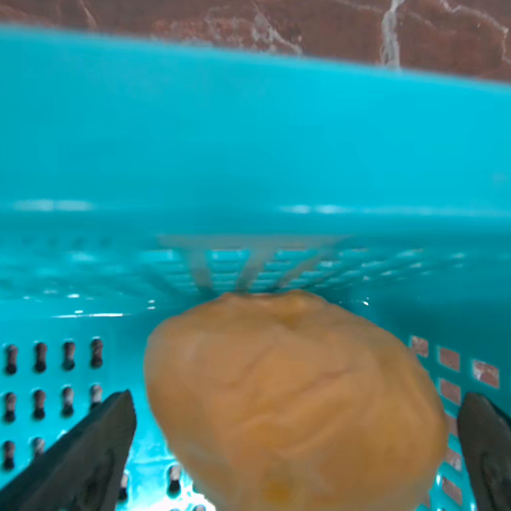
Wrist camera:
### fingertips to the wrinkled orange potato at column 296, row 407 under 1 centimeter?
no

